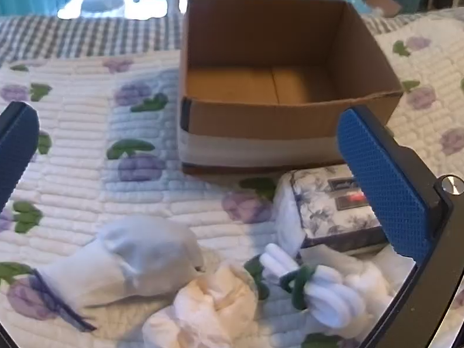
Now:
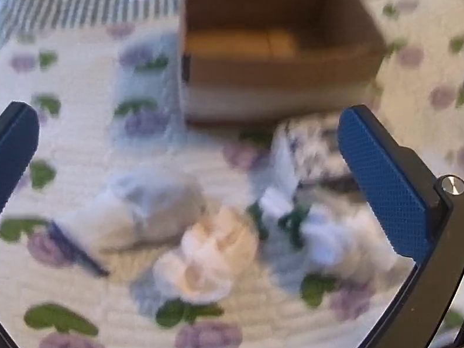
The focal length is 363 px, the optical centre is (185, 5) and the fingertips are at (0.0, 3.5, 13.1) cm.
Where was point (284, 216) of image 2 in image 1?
[287, 275]
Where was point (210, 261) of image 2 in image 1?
[206, 326]
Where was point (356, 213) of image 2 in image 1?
[363, 270]
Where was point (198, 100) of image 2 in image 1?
[197, 145]
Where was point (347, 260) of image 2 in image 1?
[354, 323]
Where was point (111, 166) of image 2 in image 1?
[102, 212]
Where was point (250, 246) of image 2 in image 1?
[249, 306]
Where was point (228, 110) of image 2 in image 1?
[229, 157]
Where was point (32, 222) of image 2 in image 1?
[13, 269]
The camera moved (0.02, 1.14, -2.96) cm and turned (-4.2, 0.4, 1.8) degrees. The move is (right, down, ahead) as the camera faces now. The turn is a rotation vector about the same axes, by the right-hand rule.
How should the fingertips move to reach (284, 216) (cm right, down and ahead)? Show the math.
Match in image 1: (287, 275)
Lens distortion: too large to triangulate
Depth by eye ~ 24.2 cm
Right of the camera ~ 7.7 cm
Down from the camera ~ 16.6 cm
From the fingertips = (right, down, depth) - fingertips = (7.7, 16.6, 24.2) - (0.0, 3.5, 13.1) = (7.7, 13.1, 11.1) cm
Is that point where the fingertips would close? no
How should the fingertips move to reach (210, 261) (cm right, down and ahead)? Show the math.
Match in image 1: (206, 326)
Lens distortion: too large to triangulate
Depth by eye ~ 20.7 cm
Right of the camera ~ 1.8 cm
Down from the camera ~ 18.0 cm
From the fingertips = (right, down, depth) - fingertips = (1.8, 18.0, 20.7) - (0.0, 3.5, 13.1) = (1.8, 14.5, 7.6) cm
Is that point where the fingertips would close? no
